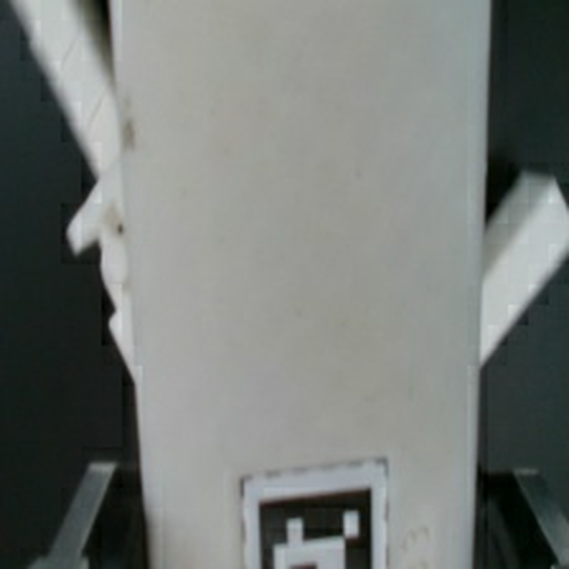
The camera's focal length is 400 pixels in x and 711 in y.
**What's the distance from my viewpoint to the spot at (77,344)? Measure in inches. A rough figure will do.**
I'd say 10 inches.

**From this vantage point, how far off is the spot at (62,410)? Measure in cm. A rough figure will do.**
25 centimeters.

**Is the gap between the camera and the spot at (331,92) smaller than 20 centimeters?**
yes

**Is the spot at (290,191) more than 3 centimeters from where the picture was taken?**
yes

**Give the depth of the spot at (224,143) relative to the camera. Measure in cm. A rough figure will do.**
It's about 7 centimeters away.

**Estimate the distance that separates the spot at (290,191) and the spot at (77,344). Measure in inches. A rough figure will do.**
They're about 9 inches apart.

